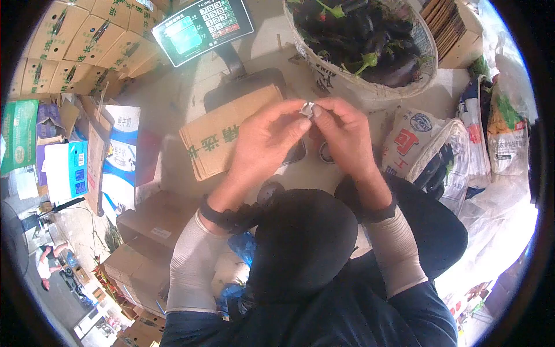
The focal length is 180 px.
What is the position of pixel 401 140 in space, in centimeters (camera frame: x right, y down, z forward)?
(46.2, -8.1, 50.4)

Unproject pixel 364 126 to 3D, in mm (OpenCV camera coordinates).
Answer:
(124, -49, 210)

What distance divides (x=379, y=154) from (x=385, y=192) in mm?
487

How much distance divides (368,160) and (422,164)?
1.441 ft

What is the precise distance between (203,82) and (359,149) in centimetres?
69.3

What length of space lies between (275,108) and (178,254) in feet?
0.961

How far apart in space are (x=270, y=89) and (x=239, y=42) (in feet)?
1.505

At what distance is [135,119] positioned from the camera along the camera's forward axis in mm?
449

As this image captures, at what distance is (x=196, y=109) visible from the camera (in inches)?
27.37

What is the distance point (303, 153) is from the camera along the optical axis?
1.954 feet

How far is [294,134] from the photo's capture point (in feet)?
0.721

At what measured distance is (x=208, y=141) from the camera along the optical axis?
40.9 centimetres

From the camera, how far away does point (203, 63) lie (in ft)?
2.159

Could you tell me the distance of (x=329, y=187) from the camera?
699 mm

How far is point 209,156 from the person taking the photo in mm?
414

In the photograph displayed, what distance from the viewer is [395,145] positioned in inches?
20.63

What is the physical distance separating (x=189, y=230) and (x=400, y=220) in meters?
0.371

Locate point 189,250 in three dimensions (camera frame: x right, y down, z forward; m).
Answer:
(-0.138, 0.147, 0.254)
